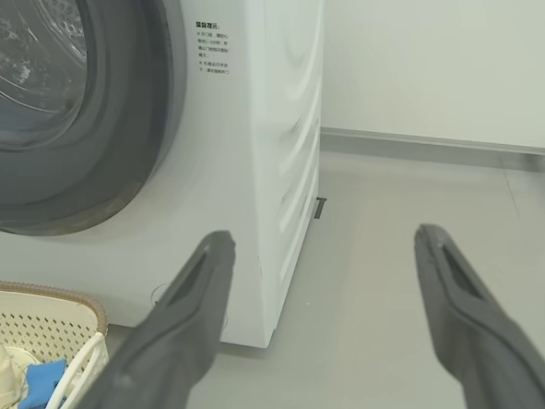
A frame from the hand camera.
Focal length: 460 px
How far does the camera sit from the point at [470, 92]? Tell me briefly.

About 100.6 centimeters from the camera.

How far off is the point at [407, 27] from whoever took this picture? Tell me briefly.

Depth: 95.7 centimeters.

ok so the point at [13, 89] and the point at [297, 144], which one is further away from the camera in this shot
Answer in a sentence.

The point at [297, 144] sits farther back.

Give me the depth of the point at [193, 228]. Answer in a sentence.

That's 55.8 centimeters.

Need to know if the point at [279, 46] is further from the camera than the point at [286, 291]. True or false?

false

